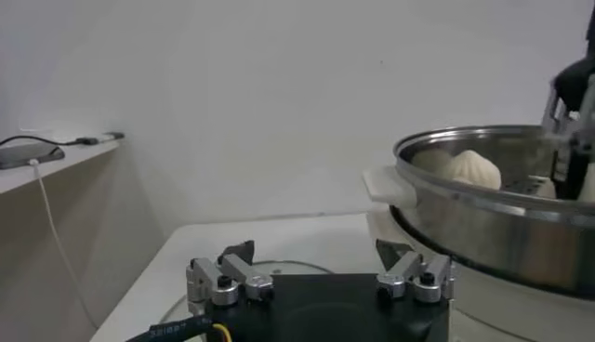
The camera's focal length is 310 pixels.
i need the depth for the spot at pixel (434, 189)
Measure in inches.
Its depth is about 10.8 inches.
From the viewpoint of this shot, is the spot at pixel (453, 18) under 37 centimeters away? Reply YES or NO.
NO
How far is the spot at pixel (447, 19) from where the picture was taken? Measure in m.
0.581 meters from the camera.
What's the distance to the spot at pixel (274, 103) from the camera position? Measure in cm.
Looks like 63.6 centimeters.
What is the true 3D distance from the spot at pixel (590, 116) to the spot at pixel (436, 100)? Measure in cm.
It's about 42.4 centimeters.
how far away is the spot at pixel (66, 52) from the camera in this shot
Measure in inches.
Roughly 24.0 inches from the viewpoint.
